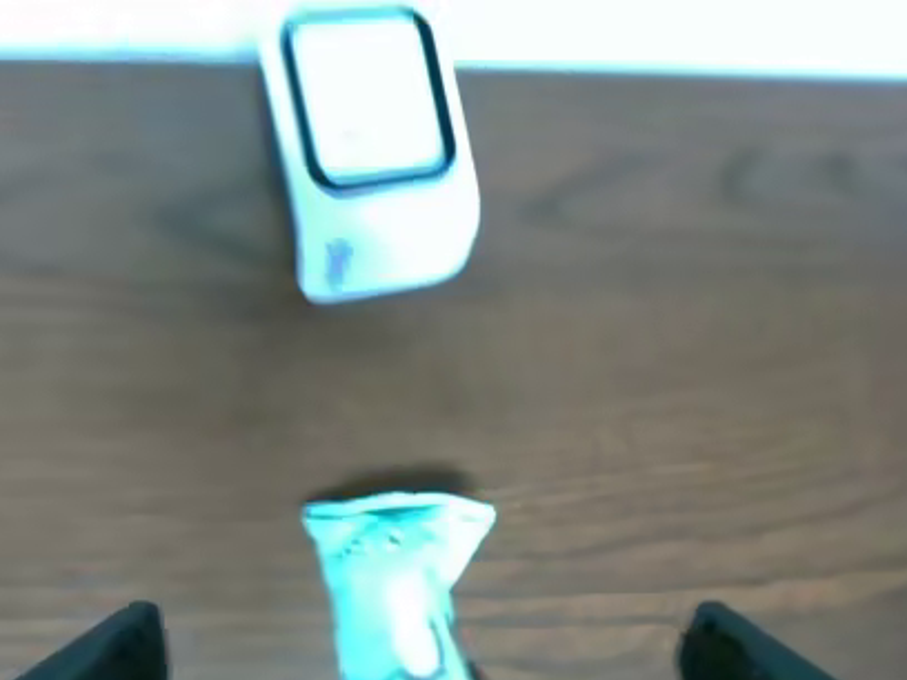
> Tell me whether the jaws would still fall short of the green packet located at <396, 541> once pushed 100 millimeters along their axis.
yes
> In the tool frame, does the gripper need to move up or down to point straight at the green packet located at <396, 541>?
down
